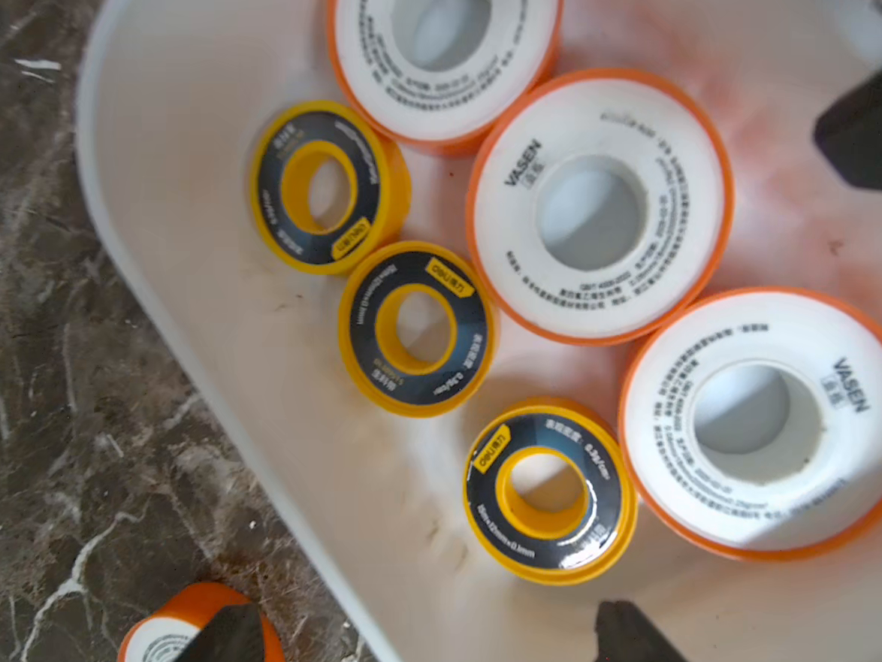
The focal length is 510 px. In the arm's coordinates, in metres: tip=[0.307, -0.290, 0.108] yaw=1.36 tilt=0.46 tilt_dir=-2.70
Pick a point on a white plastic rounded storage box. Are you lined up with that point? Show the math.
White plastic rounded storage box: pixel (863, 649)
Spot straight below the gripper: (491, 476)
Gap right in the image ≈ 0.091 m
Gap up in the image ≈ -0.017 m
Image right, in the arm's axes = (cos(yaw), sin(yaw)) = (cos(1.36), sin(1.36)) = (0.209, 0.978)
Image up, in the arm's axes = (-sin(yaw), cos(yaw)) = (-0.978, 0.209)
Move = gap right * image right + gap up * image up = 0.091 * (0.209, 0.978) + (-0.017) * (-0.978, 0.209) = (0.036, 0.085) m
Goal = tip + move = (0.307, -0.290) + (0.036, 0.085) = (0.343, -0.205) m
Distance to move = sqrt(0.036^2 + 0.085^2) = 0.092 m
Lined up (within 0.02 m)? 0.092 >= 0.02, so no
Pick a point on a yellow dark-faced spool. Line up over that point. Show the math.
Yellow dark-faced spool: pixel (318, 136)
Spot straight below the gripper: (491, 476)
Gap right in the image ≈ -0.059 m
Gap up in the image ≈ 0.107 m
Image right, in the arm's axes = (cos(yaw), sin(yaw)) = (cos(1.36), sin(1.36)) = (0.209, 0.978)
Image up, in the arm's axes = (-sin(yaw), cos(yaw)) = (-0.978, 0.209)
Move = gap right * image right + gap up * image up = -0.059 * (0.209, 0.978) + 0.107 * (-0.978, 0.209) = (-0.117, -0.035) m
Goal = tip + move = (0.307, -0.290) + (-0.117, -0.035) = (0.190, -0.325) m
Distance to move = sqrt((-0.117)^2 + (-0.035)^2) = 0.122 m
Lined up before moving (within 0.02 m)? 0.122 >= 0.02, so no
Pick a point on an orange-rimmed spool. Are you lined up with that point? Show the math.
Orange-rimmed spool: pixel (167, 630)
Spot straight below the gripper: (491, 476)
Gap right in the image ≈ -0.139 m
Gap up in the image ≈ -0.078 m
Image right, in the arm's axes = (cos(yaw), sin(yaw)) = (cos(1.36), sin(1.36)) = (0.209, 0.978)
Image up, in the arm's axes = (-sin(yaw), cos(yaw)) = (-0.978, 0.209)
Move = gap right * image right + gap up * image up = -0.139 * (0.209, 0.978) + (-0.078) * (-0.978, 0.209) = (0.047, -0.152) m
Goal = tip + move = (0.307, -0.290) + (0.047, -0.152) = (0.354, -0.442) m
Distance to move = sqrt(0.047^2 + (-0.152)^2) = 0.159 m
Lined up (within 0.02 m)? 0.159 >= 0.02, so no
